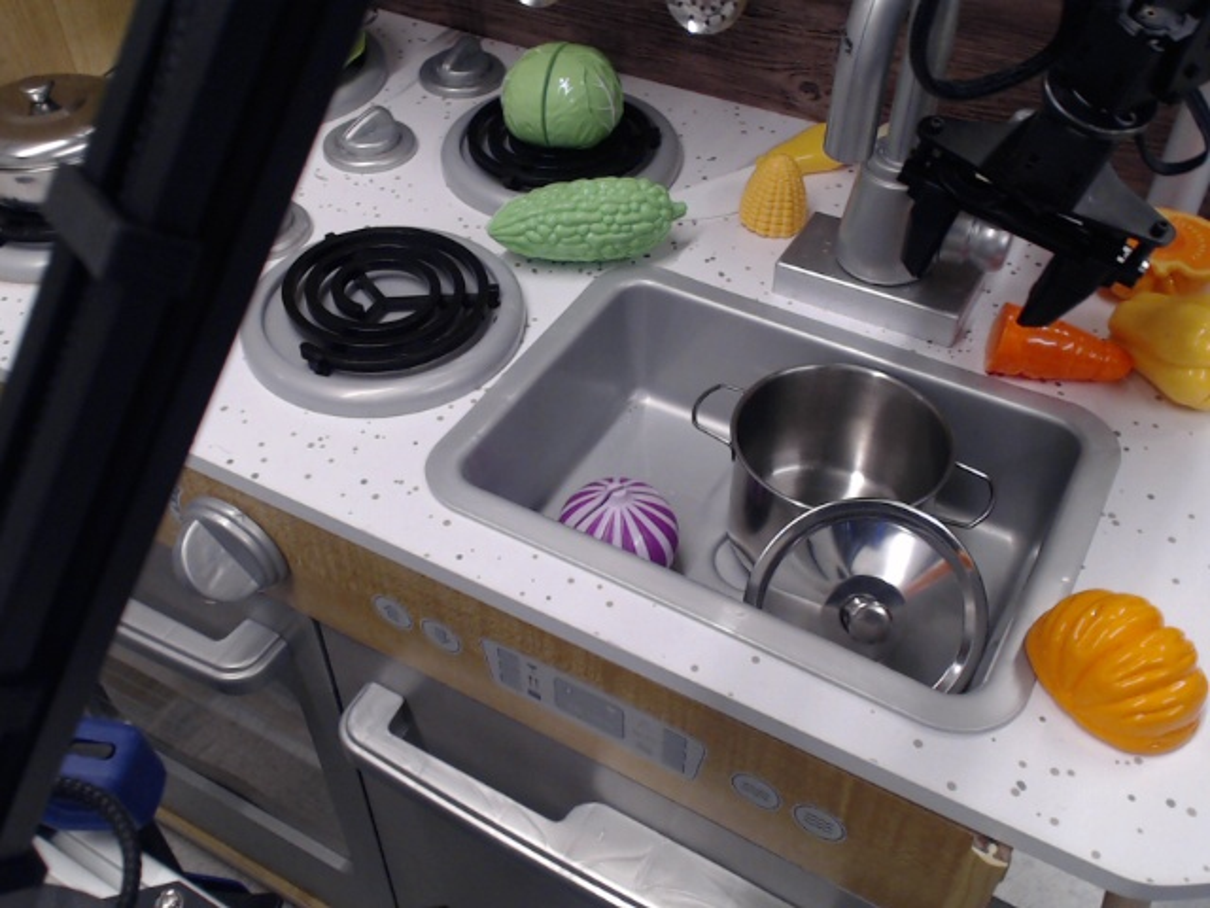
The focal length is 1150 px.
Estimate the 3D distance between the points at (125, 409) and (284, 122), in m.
0.047
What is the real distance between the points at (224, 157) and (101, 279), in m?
0.024
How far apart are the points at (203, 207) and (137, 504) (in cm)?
4.8
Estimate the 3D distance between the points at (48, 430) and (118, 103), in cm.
4.7
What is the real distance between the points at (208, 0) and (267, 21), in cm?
0.7
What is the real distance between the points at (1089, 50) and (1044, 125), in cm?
3.2
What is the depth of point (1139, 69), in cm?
37.3
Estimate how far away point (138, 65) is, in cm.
15.6
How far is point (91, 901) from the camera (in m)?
0.269
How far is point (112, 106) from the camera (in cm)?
16.0
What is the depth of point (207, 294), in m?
0.165
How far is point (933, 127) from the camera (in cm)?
45.1
